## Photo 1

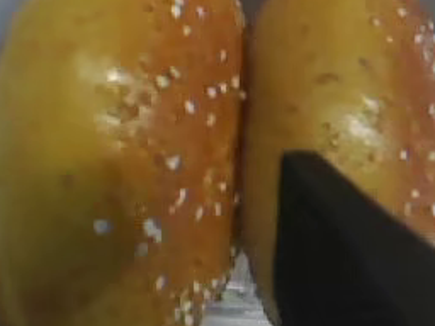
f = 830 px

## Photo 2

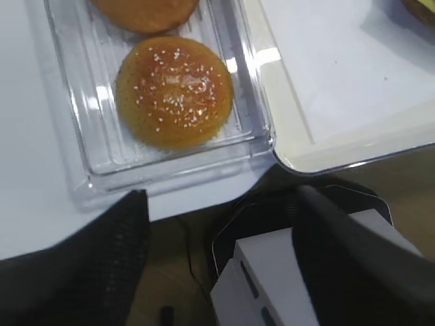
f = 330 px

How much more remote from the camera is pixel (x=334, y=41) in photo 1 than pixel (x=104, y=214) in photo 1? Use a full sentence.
Relative to pixel (x=104, y=214) in photo 1, pixel (x=334, y=41) in photo 1 is further back by 32 mm.
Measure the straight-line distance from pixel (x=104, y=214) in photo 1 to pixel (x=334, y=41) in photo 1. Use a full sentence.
A string stretched from pixel (x=104, y=214) in photo 1 to pixel (x=334, y=41) in photo 1 would measure 62 mm.
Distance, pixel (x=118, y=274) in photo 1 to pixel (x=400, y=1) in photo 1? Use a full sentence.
The vector from pixel (x=118, y=274) in photo 1 to pixel (x=400, y=1) in photo 1 has a length of 90 mm.
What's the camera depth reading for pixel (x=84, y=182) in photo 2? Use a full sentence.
The z-distance from the camera to pixel (x=84, y=182) in photo 2 is 279 mm.
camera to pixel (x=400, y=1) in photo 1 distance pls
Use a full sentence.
The distance between the lens and pixel (x=400, y=1) in photo 1 is 187 mm.
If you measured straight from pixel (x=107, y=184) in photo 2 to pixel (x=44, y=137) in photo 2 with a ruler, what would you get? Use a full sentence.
The straight-line distance between pixel (x=107, y=184) in photo 2 and pixel (x=44, y=137) in photo 2 is 65 mm.
